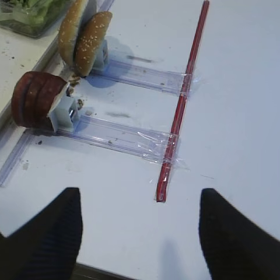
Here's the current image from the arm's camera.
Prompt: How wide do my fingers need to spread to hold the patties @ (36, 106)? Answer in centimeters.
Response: 4.1cm wide.

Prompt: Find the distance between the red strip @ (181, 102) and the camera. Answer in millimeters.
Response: The red strip @ (181, 102) sits about 363mm away.

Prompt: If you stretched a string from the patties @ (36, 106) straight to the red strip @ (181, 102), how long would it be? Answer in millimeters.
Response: Straight line: 175mm.

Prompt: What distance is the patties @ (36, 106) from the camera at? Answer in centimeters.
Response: Depth: 28.0cm.

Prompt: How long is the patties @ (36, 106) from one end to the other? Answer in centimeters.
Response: Roughly 6.2cm at its longest.

